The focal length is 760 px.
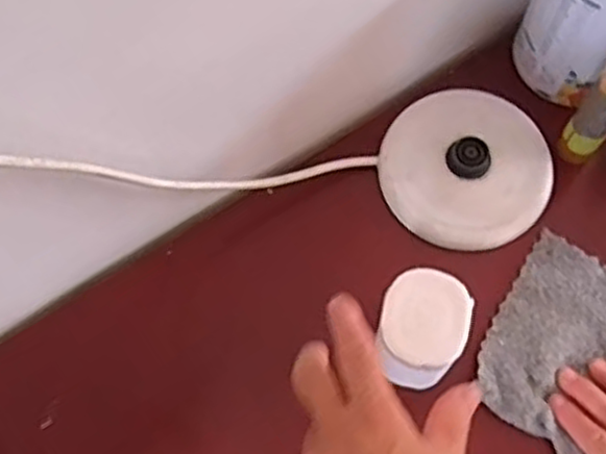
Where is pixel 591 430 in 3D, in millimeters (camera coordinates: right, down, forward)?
(216, 152, 564)

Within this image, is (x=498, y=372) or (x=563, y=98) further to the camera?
(x=563, y=98)

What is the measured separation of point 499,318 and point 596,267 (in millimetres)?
93

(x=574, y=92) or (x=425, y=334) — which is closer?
(x=425, y=334)

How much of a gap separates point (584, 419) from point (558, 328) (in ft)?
0.24

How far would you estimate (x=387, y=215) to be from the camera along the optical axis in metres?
0.65

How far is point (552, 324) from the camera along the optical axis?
1.979ft

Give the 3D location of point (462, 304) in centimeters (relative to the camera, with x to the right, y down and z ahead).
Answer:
(10.9, 5.3, 51.4)

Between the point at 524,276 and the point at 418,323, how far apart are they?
5.96 inches

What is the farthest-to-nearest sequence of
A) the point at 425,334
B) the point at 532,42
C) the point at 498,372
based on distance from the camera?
the point at 532,42 → the point at 498,372 → the point at 425,334

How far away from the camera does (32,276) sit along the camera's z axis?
1.923ft

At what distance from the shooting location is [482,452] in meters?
0.58

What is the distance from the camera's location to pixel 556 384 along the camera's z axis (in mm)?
583

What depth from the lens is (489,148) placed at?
0.64 meters

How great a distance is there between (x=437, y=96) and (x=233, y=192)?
0.20m

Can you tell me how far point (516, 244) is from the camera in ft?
2.06

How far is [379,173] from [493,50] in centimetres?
16.7

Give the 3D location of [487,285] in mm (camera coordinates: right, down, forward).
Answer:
(151, 48, 619)

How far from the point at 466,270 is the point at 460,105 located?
142mm

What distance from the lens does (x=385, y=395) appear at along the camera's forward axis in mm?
400

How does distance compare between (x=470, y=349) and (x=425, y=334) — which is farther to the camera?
(x=470, y=349)

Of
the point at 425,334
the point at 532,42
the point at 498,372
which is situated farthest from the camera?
the point at 532,42

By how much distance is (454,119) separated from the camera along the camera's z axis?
0.65m
